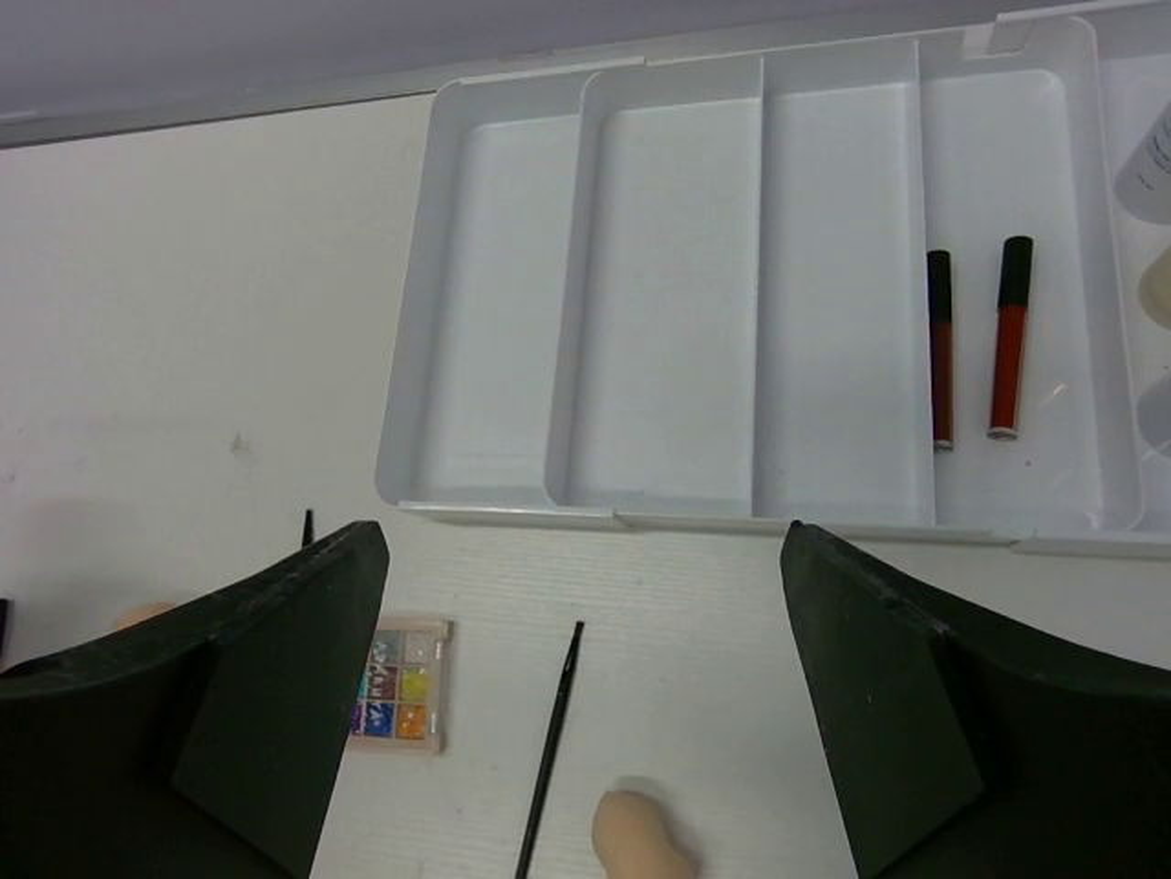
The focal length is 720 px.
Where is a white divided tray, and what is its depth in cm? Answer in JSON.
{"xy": [665, 328], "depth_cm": 40.4}
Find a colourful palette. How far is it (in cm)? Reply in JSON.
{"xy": [399, 691], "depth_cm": 39.0}
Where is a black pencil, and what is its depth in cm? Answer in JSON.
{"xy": [575, 641], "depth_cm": 37.3}
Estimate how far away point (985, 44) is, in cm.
37.8
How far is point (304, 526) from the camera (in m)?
0.43
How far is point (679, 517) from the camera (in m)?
0.35
